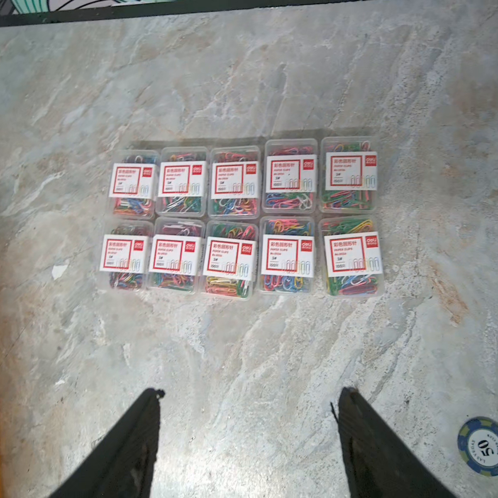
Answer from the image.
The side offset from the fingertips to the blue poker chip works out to 20.2 centimeters right.
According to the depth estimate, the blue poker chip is 23.7 centimeters from the camera.
